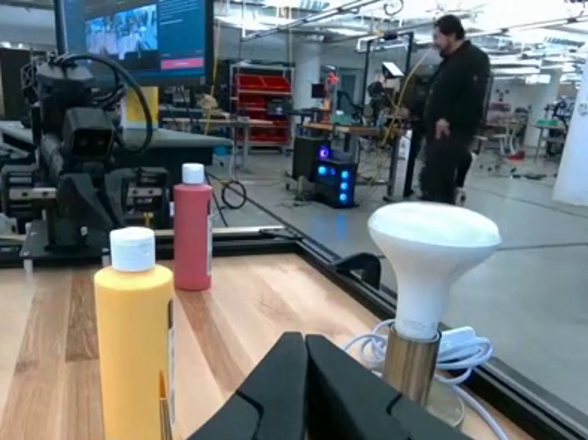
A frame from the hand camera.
The pink-red bottle located at (193, 193) measures 1.9 inches across.
Taking its longest dimension, the pink-red bottle located at (193, 193) measures about 6.5 inches.
From the look of it, the yellow squeeze bottle located at (133, 282) is 11.7 inches from the camera.
